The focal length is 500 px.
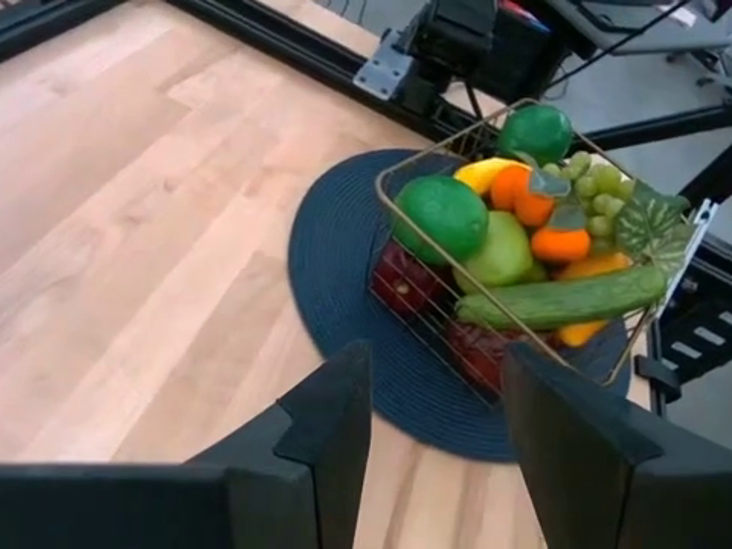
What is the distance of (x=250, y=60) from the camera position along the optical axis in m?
0.61

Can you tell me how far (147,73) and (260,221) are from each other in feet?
0.73

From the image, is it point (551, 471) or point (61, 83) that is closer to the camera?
point (551, 471)

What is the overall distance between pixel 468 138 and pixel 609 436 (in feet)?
1.96

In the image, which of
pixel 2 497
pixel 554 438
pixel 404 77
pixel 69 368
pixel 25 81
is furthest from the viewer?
pixel 404 77

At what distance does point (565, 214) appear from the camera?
0.37 m

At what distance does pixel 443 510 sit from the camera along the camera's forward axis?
0.36 metres

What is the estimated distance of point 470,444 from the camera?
0.40m

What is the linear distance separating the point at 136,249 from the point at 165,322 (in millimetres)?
73

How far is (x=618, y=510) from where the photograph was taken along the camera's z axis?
58 millimetres

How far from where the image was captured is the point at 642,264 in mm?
374

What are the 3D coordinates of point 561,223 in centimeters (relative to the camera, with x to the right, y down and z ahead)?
(15.0, -3.9, 37.0)

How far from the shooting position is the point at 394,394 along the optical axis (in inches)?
15.84

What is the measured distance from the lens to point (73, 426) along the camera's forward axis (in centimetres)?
32.1

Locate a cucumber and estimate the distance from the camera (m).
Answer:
(569, 298), 0.357 m

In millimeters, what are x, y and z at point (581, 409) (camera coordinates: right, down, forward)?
(31, 20, 70)

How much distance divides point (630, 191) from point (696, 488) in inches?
14.88
